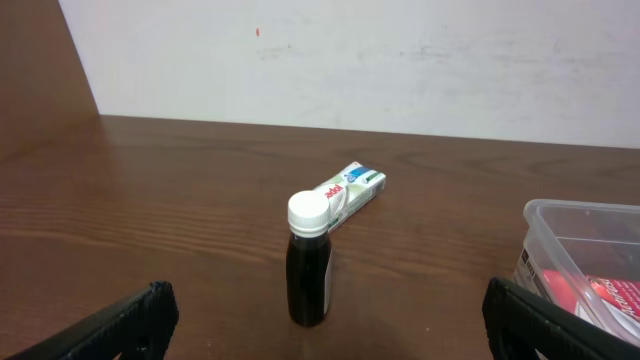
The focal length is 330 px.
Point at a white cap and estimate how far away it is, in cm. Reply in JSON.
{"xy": [307, 203], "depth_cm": 23.1}
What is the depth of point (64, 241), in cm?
35.1
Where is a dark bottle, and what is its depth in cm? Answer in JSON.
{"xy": [310, 243], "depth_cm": 23.4}
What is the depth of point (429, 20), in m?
0.505
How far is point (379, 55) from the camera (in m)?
0.542
